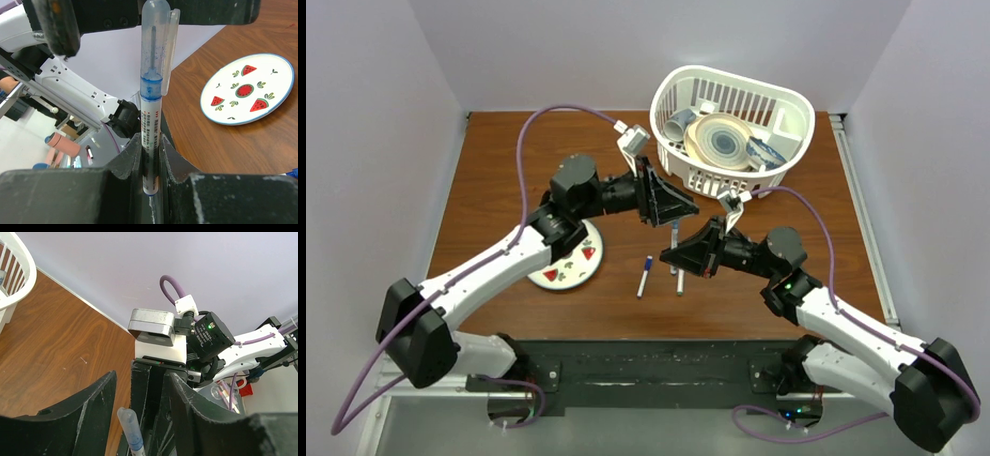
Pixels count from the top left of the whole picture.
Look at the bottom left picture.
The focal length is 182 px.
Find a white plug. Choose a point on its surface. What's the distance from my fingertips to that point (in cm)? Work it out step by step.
Where the fingertips would meet: pixel (141, 375), depth ≈ 14.8 cm
White plug: pixel (186, 305), depth ≈ 18.0 cm
Ahead = object depth - fingertip depth = 18.0 - 14.8 = 3.2 cm
Right of the fingertips ≈ 4.2 cm
Down from the fingertips ≈ -6.4 cm
Straight-line distance = sqrt(ahead^2 + right^2 + down^2) = sqrt(3.2^2 + 4.2^2 + (-6.4)^2) = 8.3 cm
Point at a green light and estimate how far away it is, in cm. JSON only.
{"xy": [209, 327], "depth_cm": 24.7}
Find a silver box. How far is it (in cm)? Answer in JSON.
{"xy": [151, 324], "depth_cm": 16.5}
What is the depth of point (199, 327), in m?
0.25
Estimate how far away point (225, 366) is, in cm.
34.1
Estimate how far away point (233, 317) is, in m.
0.67
